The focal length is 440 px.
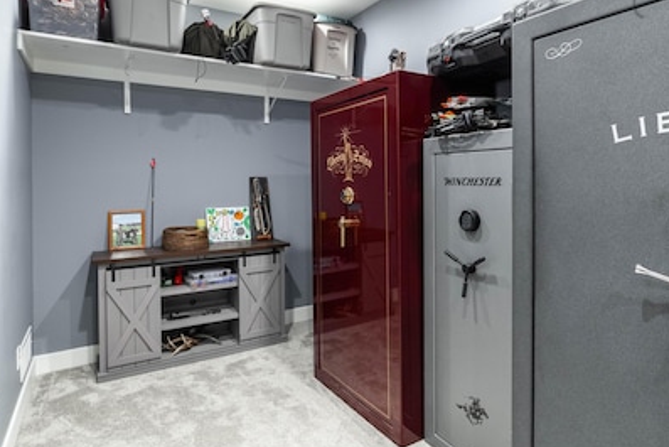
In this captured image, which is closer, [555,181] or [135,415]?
[555,181]

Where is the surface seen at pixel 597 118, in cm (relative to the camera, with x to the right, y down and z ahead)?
(69, -28, 109)

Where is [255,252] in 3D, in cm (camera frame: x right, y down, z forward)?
(-61, 20, 347)

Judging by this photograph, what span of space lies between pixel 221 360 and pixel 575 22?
3094 millimetres

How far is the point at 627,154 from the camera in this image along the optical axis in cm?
104

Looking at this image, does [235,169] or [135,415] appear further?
[235,169]

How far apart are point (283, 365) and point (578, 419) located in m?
2.34

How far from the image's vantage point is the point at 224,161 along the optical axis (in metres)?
3.69

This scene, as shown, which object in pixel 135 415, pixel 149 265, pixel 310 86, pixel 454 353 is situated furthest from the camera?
pixel 310 86

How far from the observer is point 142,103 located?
11.0 feet

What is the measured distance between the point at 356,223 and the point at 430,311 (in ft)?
2.12

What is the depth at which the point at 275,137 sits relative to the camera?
12.7ft

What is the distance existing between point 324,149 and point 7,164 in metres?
1.69

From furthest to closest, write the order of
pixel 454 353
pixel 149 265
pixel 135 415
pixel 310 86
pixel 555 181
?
pixel 310 86, pixel 149 265, pixel 135 415, pixel 454 353, pixel 555 181

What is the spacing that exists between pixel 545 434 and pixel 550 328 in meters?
0.31

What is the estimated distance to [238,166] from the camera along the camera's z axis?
12.3 feet

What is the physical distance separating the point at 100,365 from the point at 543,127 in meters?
3.08

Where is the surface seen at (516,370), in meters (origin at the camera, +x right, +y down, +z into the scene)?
(0.56, 0.44, 1.36)

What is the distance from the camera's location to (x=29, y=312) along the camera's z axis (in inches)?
118

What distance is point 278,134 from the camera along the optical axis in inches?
153

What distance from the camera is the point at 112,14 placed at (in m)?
2.63

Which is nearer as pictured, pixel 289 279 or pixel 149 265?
pixel 149 265

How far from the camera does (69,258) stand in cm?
325
